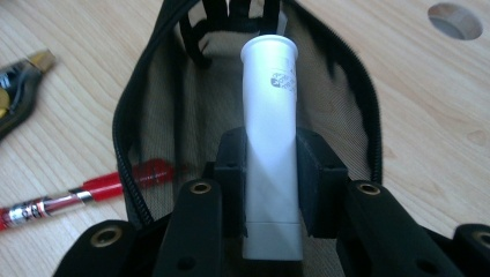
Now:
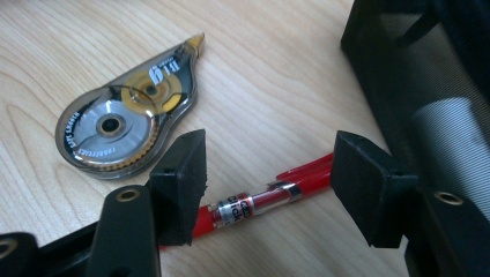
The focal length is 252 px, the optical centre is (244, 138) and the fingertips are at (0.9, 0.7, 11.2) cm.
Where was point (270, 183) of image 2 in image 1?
[70, 190]
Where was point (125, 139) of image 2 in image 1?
out of view
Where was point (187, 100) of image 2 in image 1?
[11, 115]
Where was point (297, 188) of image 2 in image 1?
[91, 195]
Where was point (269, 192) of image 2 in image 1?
[63, 198]
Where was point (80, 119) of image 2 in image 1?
out of view
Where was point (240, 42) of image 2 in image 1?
[94, 56]
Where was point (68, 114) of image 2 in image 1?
out of view
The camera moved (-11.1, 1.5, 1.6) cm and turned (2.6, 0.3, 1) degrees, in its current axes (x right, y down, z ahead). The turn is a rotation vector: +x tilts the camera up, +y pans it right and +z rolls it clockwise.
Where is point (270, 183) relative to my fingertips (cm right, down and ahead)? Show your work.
Match in image 1: (70, 190)
Lens distortion: small
Corrected for the turn = (70, 190) rotated by (-2.6, -0.3, -1) degrees = (67, 205)
Disparity in x = 67 − 270 = -203 px
Pixels from centre = 67 − 244 = -177 px
Depth = (focal length × move right − pixels from centre × move ahead) / disparity = (252 × (-11.1) − (-177) × 1.6) / (-203) = (-2797.2 − (-283.2)) / (-203) = -2514 / (-203) = 12.4 cm
Right of the camera = (x − centre x) × depth / focal length = (270 − 244) × 12.4 / 252 = 1.3 cm
Down from the camera = (y − centre y) × depth / focal length = (183 − 138) × 12.4 / 252 = 2.2 cm
From the fingertips = (right, down, depth) − fingertips = (1.3, 2.2, 12.4) − (0.9, 0.7, 11.2) = (0.4, 1.5, 1.2) cm
Between the fingers? no
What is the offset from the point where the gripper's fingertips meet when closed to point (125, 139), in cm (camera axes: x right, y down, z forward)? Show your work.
Match in image 1: out of view, so can't triangulate
Estimated depth ≈ 11.9 cm
Right of the camera = (x − centre x) × depth / focal length = (125 − 244) × 11.9 / 252 = -5.6 cm
Down from the camera = (y − centre y) × depth / focal length = (139 − 138) × 11.9 / 252 = 0.0 cm
From the fingertips = (right, down, depth) − fingertips = (-5.6, 0.0, 11.9) − (0.9, 0.7, 11.2) = (-6.5, -0.7, 0.7) cm
Between the fingers? no
